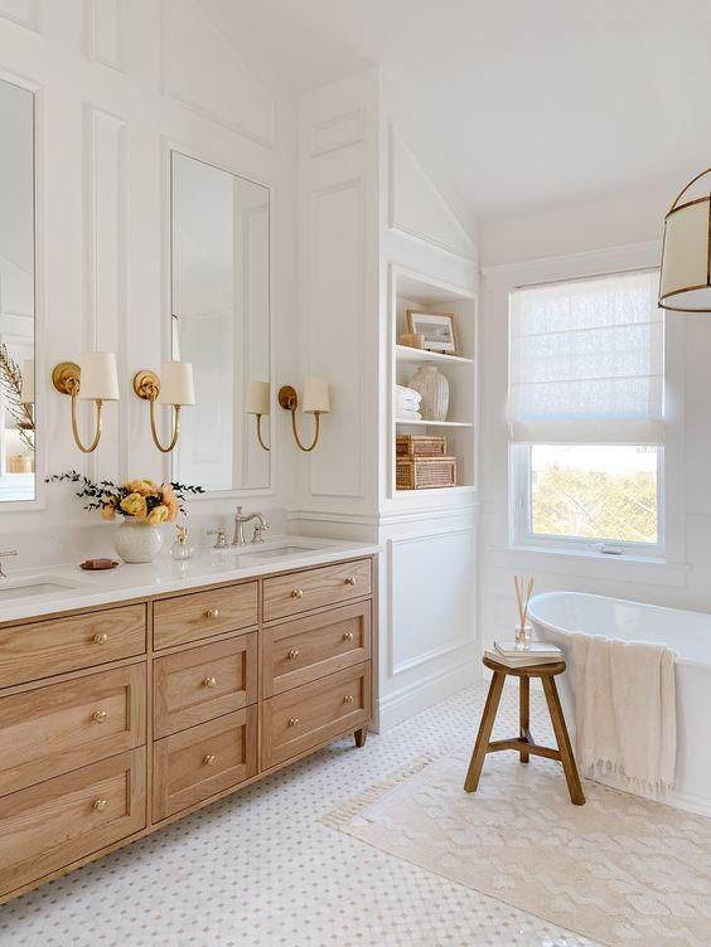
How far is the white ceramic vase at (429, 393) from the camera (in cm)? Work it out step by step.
Edge pixels: (421, 366), (444, 421)
Real size ≈ 32.6 cm
Size in the image = √((444 - 421)² + (421 - 366)²) = 60 px
Focal length ≈ 710 px
Depth = focal length · real size / size in the image = 710 · 32.6 / 60 = 385.8 cm
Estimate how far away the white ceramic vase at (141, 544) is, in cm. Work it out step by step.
Edge pixels: (113, 541), (163, 541)
Real size ≈ 18.0 cm
Size in the image = 163 - 113 = 50 px
Depth = focal length · real size / size in the image = 710 · 18.0 / 50 = 255.6 cm
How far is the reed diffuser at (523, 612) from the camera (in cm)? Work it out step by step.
Edge pixels: (523, 577), (523, 649)
Real size ≈ 28.9 cm
Size in the image = 649 - 577 = 72 px
Depth = focal length · real size / size in the image = 710 · 28.9 / 72 = 285.0 cm
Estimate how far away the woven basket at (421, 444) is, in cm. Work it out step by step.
Edge pixels: (395, 446), (446, 446)
Real size ≈ 25.9 cm
Size in the image = 446 - 395 = 51 px
Depth = focal length · real size / size in the image = 710 · 25.9 / 51 = 360.6 cm
